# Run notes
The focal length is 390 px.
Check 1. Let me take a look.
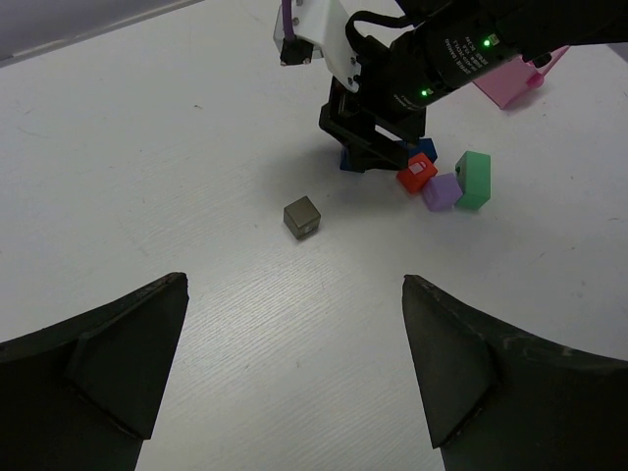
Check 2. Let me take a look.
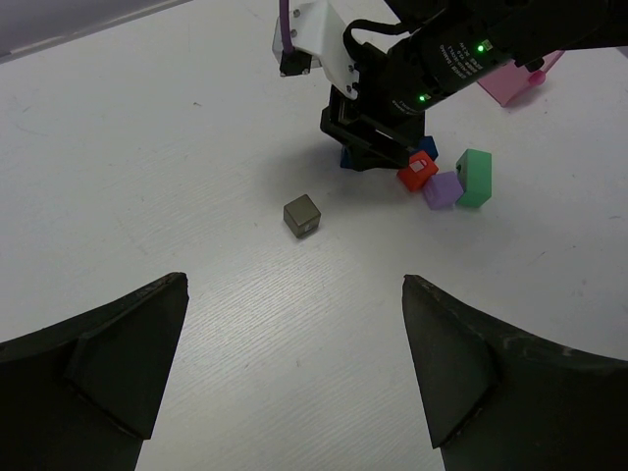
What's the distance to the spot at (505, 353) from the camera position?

74 mm

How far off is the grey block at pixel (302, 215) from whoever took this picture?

395 mm

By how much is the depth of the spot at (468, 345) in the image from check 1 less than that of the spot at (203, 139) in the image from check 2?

366 mm

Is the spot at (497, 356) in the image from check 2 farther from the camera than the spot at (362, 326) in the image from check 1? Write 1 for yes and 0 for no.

0

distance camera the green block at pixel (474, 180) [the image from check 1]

433 mm

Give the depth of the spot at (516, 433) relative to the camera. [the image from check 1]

69 mm

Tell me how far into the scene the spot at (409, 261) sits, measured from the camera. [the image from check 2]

418 mm

